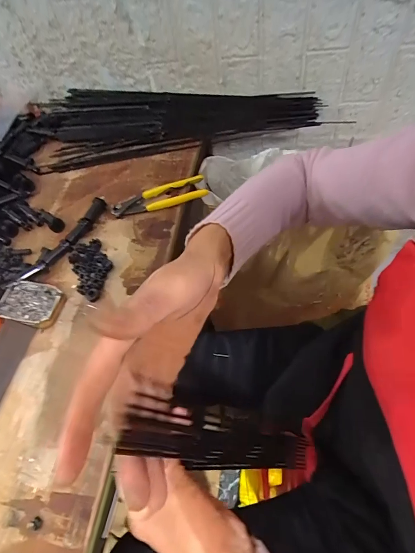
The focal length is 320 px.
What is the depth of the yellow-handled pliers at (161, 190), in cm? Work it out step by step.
Edge pixels: (112, 206), (202, 181)
Real size across the line of sight ≈ 16.0 cm
Apparent size = √((202 − 112)² + (206 − 181)²) = 93 px
Distance from the camera = focal length × real size ÷ apparent size = 320 × 16.0 ÷ 93 = 55.1 cm
